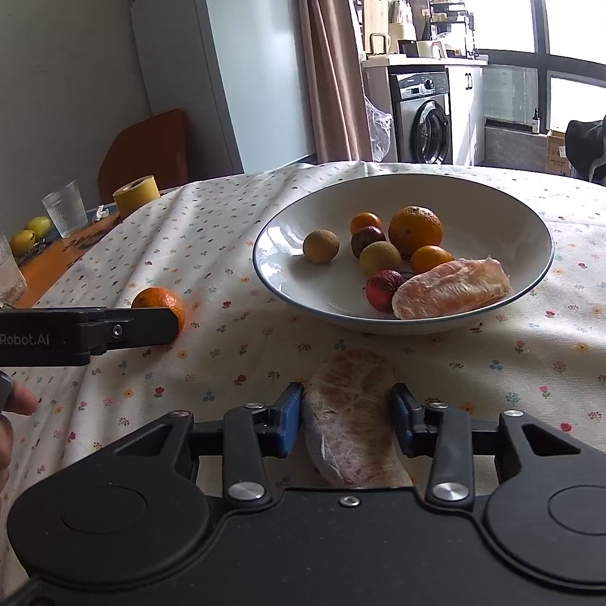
If x-coordinates increased from the right edge toward the left edge, would the peeled citrus segment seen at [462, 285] have a higher x-coordinate than the whole orange seen at [151, 297]?
A. no
B. yes
-> A.
If you removed whichever of the brown round fruit seen at [322, 243] or the peeled citrus segment is further left in the image, which would remain?
A. the peeled citrus segment
B. the brown round fruit
-> A.
Which side of the brown round fruit seen at [322, 243] needs a block so the whole orange seen at [151, 297] can't slide sideways into it, right or left, from the camera's view?
A. left
B. right
-> A.
